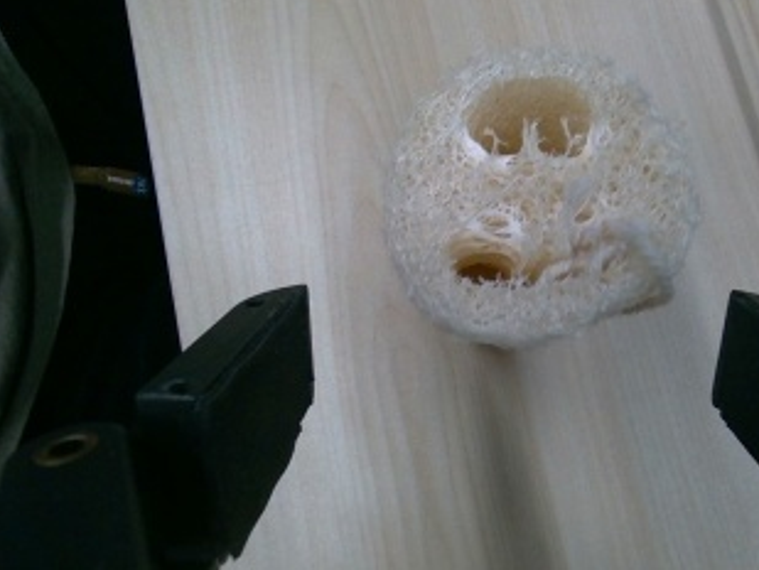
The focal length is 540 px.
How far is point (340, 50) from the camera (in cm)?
19.3
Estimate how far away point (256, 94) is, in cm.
19.1
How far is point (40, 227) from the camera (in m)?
0.262
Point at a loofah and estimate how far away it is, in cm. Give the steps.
Location: (544, 195)
Opposite edges: (388, 239), (682, 149)
Size in the image = sqrt((682 - 388)^2 + (239 - 149)^2) = 307 px
True size ≈ 5.9 cm
Depth = focal length * true size / size in the image = 540 * 5.9 / 307 = 10.4 cm
